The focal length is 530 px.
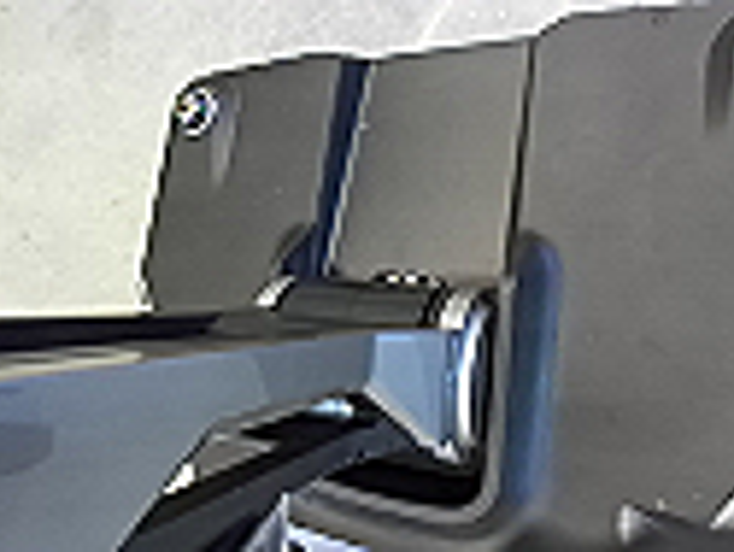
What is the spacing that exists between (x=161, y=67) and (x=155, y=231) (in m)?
0.543

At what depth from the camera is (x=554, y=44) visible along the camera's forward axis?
0.426m

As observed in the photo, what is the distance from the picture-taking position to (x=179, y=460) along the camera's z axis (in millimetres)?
174

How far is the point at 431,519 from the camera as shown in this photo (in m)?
0.370

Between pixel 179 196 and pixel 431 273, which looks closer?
pixel 431 273

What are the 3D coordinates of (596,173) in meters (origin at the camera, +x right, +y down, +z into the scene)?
(0.172, -0.077, 0.394)

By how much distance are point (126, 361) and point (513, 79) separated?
440 mm

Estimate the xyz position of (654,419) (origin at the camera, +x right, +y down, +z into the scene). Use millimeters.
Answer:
(192, 96, 348)

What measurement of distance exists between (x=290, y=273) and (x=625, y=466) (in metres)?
0.317

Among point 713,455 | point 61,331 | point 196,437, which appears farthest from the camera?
point 713,455

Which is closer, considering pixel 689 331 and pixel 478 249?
pixel 689 331

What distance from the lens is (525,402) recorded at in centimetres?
36.9

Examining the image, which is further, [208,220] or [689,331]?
[208,220]

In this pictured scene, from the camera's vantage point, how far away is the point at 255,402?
199mm

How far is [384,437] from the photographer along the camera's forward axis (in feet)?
1.009

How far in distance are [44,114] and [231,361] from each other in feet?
4.016

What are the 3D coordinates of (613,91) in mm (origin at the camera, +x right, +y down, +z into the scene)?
(188, -141, 399)

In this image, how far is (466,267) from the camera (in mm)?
465

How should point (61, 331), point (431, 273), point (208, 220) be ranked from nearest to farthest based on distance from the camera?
point (61, 331)
point (431, 273)
point (208, 220)

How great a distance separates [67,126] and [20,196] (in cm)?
20.6

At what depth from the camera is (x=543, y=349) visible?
1.231 ft

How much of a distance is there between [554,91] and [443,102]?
0.128 meters

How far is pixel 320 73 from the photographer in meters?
0.538
